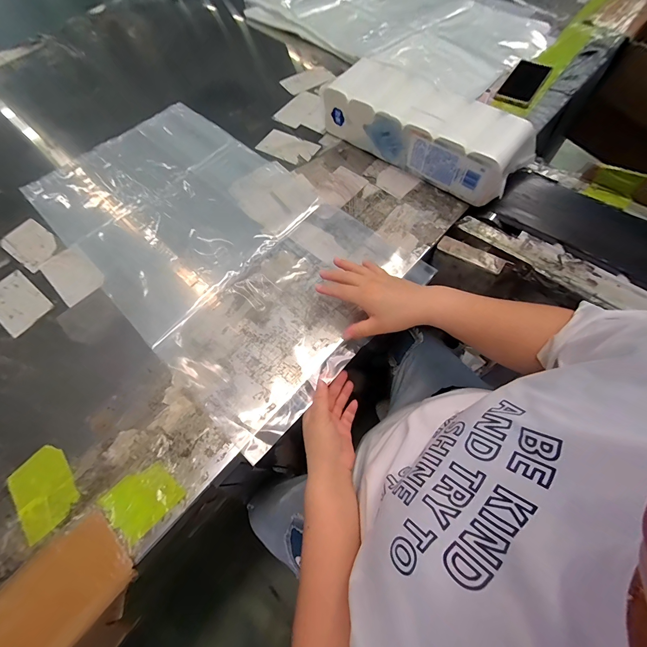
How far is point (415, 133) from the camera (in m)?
0.560
